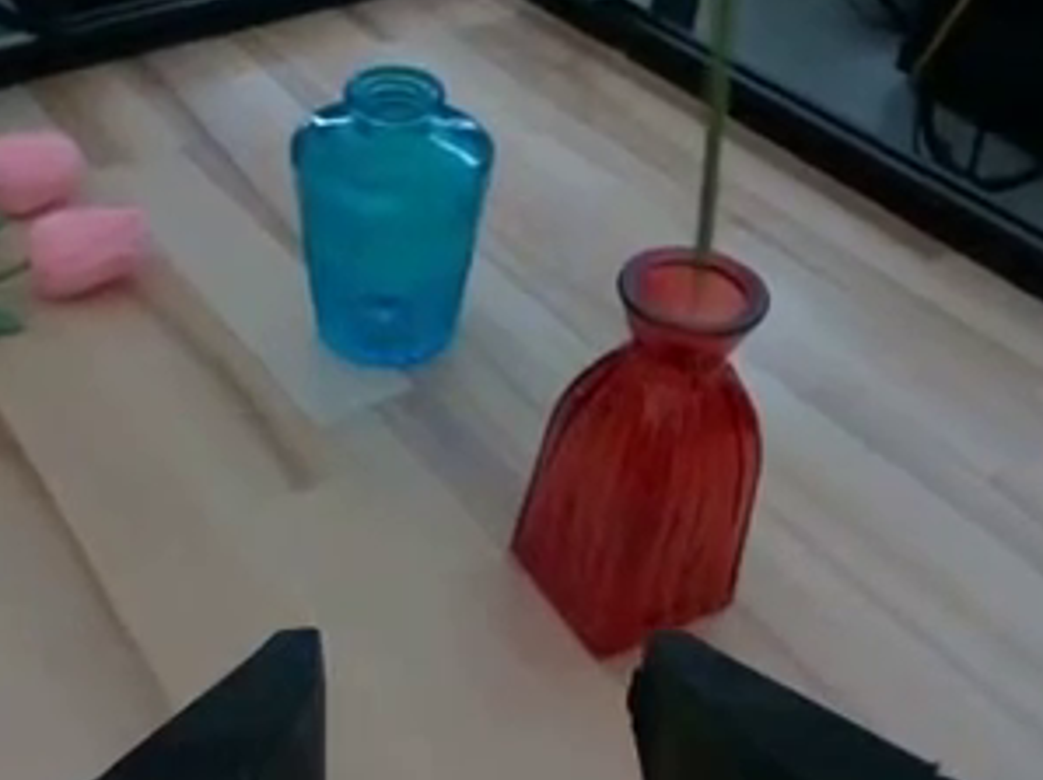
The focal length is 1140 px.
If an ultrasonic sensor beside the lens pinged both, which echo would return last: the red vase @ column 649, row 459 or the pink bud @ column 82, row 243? the pink bud
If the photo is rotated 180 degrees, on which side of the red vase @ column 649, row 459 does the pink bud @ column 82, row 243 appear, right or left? right
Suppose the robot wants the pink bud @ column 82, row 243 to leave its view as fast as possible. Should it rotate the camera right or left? right
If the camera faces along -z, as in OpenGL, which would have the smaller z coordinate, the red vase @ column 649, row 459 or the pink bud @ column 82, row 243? the pink bud
